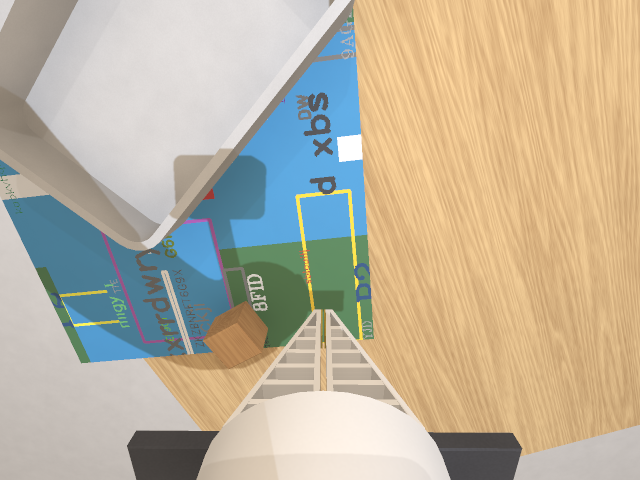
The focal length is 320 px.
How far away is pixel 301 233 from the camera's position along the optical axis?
0.249 meters

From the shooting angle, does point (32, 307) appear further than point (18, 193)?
Yes

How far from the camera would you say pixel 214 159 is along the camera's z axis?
190 millimetres

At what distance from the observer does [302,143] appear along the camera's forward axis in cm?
22.4

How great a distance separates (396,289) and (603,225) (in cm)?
16.3

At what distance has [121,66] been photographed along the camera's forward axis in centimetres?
20.5

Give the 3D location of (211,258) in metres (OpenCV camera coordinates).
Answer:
(-0.087, 0.015, 0.257)

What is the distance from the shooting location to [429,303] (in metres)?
0.274

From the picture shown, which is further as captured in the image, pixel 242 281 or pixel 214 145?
pixel 242 281

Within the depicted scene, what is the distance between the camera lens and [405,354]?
29.4cm

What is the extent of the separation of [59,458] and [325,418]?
1.904m

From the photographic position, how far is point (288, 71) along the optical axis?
17.3 cm

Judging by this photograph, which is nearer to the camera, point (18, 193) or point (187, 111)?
point (187, 111)

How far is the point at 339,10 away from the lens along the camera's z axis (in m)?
0.162

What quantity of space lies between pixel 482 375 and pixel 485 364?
0.043ft

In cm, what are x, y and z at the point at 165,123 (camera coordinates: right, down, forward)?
(-10.4, -7.9, 21.7)

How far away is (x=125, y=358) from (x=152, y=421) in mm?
1244
